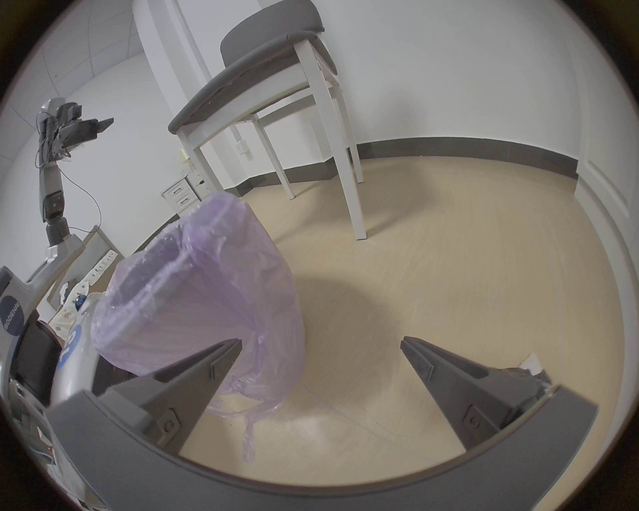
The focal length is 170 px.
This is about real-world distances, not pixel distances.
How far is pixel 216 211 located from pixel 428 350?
0.163 m

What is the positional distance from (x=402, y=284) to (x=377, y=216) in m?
0.242

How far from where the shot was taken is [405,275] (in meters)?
0.305

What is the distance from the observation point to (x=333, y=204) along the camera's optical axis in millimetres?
606

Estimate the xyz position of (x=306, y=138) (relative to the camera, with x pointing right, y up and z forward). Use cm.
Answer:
(-5.8, 55.5, 72.0)

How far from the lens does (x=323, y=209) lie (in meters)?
0.601

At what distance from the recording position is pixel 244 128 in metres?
0.893

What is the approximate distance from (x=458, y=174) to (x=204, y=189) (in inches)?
107.77

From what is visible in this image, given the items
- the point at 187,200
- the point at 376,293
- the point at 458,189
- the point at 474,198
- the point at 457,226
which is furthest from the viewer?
the point at 187,200

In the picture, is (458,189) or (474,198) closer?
(474,198)

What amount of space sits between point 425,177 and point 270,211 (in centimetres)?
67.1

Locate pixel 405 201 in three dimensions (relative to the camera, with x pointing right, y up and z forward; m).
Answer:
(0.261, 0.165, 0.476)

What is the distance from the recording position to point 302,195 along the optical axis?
779 mm

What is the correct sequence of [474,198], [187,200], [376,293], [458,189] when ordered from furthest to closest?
[187,200] → [458,189] → [474,198] → [376,293]

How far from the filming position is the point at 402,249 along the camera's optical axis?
352mm

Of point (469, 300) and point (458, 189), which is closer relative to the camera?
point (469, 300)

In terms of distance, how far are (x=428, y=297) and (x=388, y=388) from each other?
0.157 metres

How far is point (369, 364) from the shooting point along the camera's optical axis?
8.67 inches

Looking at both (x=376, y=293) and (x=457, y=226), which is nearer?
(x=376, y=293)

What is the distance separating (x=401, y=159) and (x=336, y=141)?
657mm

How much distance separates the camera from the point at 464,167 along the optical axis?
51.7 centimetres

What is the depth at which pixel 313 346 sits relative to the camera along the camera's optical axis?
0.271m

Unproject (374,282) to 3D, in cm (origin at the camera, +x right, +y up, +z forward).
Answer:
(10.6, -5.2, 32.0)
